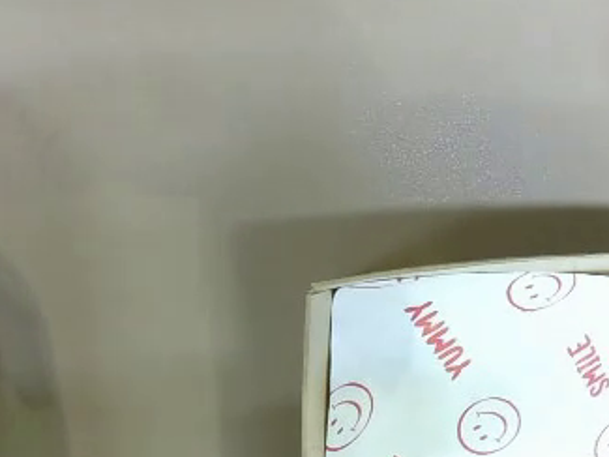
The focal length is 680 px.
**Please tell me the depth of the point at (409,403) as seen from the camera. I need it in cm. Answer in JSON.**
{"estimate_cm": 17.0}

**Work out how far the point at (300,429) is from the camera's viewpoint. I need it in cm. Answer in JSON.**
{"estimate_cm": 16.9}

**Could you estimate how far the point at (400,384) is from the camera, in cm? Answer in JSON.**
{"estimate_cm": 16.9}

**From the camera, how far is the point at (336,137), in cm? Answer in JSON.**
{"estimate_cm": 15.5}

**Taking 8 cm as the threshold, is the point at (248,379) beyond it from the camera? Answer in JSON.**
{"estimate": true}

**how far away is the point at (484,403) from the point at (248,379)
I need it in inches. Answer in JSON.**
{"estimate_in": 2.5}

